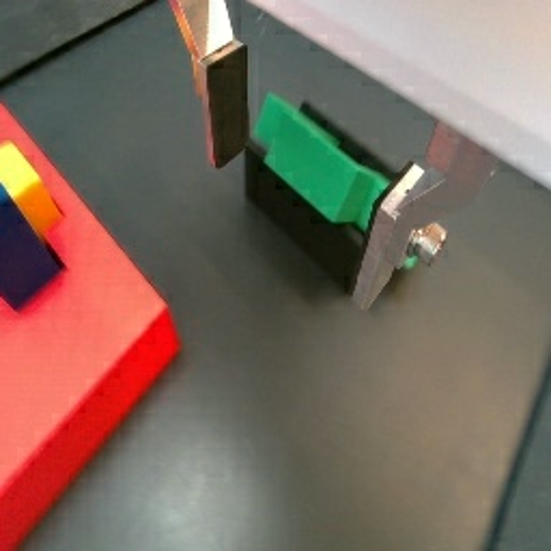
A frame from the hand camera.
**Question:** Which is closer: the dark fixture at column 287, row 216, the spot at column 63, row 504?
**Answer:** The spot at column 63, row 504

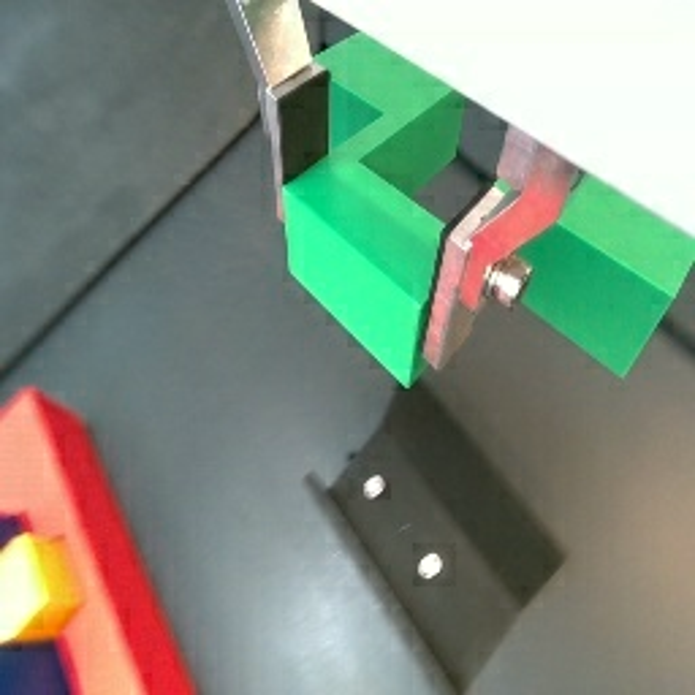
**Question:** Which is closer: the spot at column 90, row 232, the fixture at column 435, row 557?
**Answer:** The fixture at column 435, row 557

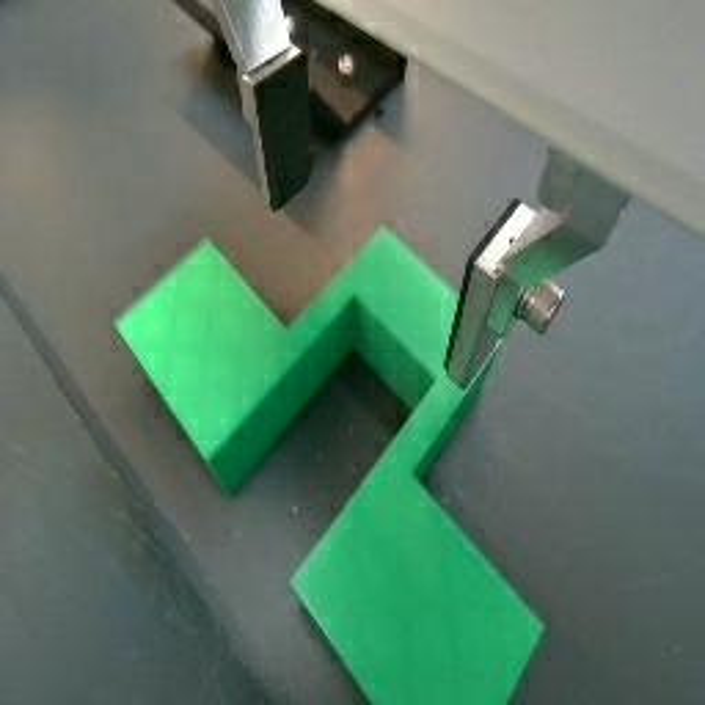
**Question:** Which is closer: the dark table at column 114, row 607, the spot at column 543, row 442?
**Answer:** The dark table at column 114, row 607

